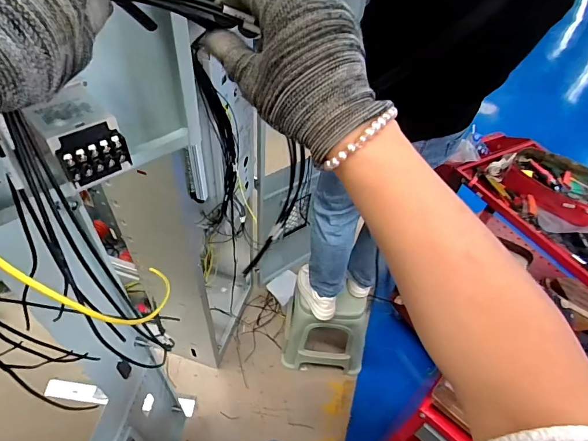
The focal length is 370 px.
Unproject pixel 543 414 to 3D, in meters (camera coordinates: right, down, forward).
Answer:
(0.133, 0.103, 0.198)

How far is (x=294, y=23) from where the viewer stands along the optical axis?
205 millimetres

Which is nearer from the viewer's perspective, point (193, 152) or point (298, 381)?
point (193, 152)

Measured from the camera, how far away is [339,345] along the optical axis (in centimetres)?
185.8

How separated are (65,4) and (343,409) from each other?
1.806 metres

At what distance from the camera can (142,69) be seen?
32.0cm

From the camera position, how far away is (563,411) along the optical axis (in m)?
0.193

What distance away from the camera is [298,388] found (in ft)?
5.645

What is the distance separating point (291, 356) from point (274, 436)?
0.340m

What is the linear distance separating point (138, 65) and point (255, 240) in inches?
54.90

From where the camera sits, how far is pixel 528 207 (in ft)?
3.826

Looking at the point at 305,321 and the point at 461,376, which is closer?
the point at 461,376

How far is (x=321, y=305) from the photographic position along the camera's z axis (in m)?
1.398

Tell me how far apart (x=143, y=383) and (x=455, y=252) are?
112.2 centimetres

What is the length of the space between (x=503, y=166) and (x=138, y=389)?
1.331m

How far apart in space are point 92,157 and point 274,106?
0.131 m

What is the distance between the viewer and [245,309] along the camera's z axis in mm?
1924

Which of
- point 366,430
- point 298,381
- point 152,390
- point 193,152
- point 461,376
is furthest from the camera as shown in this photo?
point 298,381

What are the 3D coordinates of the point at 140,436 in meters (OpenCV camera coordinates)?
(-0.469, 0.657, 1.112)

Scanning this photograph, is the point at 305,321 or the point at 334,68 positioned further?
the point at 305,321

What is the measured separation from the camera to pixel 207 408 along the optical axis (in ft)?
5.375

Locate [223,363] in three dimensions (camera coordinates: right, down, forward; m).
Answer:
(-0.329, 0.670, 1.721)

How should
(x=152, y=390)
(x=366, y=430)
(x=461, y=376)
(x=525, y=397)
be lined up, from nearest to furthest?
(x=525, y=397), (x=461, y=376), (x=152, y=390), (x=366, y=430)
